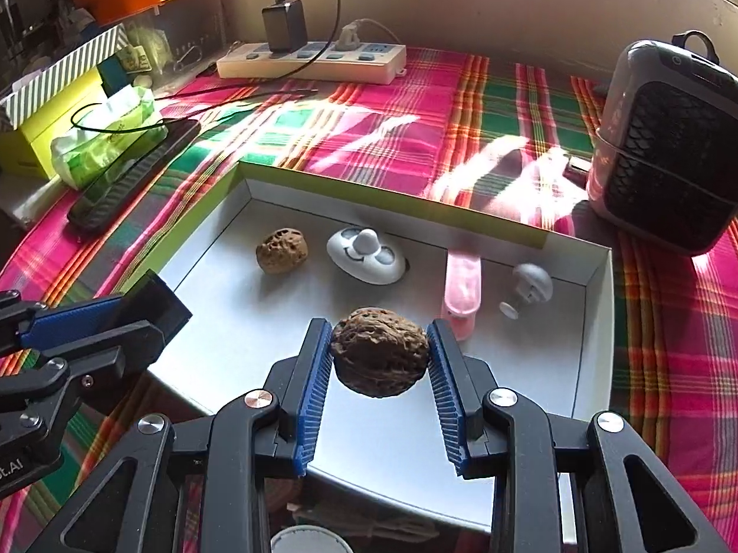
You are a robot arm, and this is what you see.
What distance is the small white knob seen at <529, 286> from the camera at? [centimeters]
Roughly 17.2 cm.
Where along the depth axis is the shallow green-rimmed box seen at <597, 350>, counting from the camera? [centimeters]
It's 14.4 cm away.
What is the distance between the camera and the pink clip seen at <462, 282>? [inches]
It's 6.8 in away.
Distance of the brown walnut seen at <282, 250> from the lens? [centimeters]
The brown walnut seen at <282, 250> sits about 19.4 cm away.
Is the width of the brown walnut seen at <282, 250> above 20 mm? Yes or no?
Yes
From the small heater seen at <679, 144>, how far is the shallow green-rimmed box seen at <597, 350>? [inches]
Around 5.1 in, point to point.
